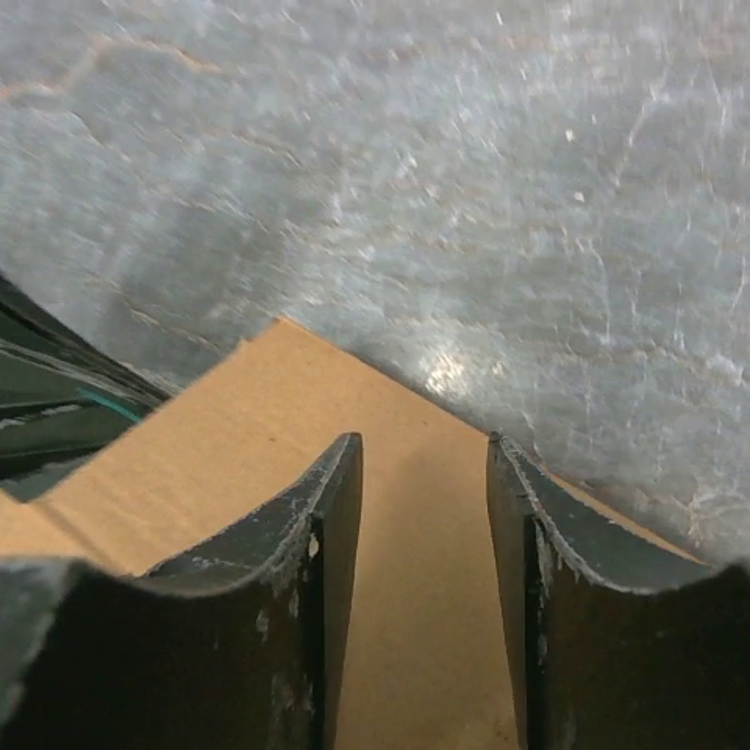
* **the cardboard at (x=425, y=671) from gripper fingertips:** 5 centimeters
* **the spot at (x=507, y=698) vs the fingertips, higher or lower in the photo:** lower
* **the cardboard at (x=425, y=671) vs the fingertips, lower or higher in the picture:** lower
